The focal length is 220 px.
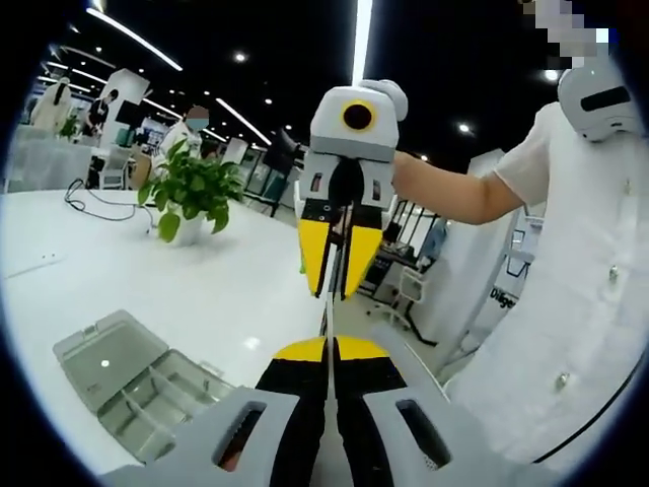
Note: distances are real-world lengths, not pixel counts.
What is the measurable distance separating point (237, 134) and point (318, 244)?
619.4cm

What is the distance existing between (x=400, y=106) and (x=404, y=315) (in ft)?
10.21

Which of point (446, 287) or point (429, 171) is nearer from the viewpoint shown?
point (429, 171)

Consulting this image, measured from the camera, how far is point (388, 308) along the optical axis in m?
2.90

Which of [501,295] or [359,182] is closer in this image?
[359,182]

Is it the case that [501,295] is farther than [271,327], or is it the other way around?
[501,295]

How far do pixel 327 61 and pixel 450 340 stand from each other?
12.965 ft

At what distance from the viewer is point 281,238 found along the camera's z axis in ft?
4.06

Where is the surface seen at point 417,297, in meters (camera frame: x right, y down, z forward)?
(1.015, 0.646, 2.269)

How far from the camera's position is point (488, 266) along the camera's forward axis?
1.68 metres

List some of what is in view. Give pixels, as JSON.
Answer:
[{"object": "divider", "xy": [330, 320]}, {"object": "box", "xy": [153, 390]}]

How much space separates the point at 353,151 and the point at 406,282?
2.44 m

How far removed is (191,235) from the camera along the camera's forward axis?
1.924 ft

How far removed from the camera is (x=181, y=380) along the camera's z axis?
187 millimetres

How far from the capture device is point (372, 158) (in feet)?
0.59

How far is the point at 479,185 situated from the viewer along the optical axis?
304mm

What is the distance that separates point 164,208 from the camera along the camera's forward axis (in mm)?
485

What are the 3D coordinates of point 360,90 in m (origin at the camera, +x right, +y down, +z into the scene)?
(0.025, -0.121, 0.139)
